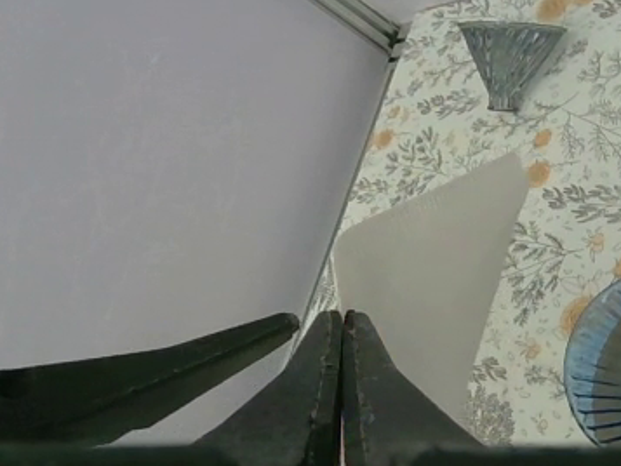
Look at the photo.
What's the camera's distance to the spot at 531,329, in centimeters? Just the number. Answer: 59.1
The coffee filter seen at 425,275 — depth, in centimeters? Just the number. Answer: 15.1
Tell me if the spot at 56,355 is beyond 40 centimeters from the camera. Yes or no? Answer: yes
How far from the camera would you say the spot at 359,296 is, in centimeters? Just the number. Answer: 14.7
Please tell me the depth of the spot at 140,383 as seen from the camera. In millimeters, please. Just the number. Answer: 179
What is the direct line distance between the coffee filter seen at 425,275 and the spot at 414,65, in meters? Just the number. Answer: 0.770
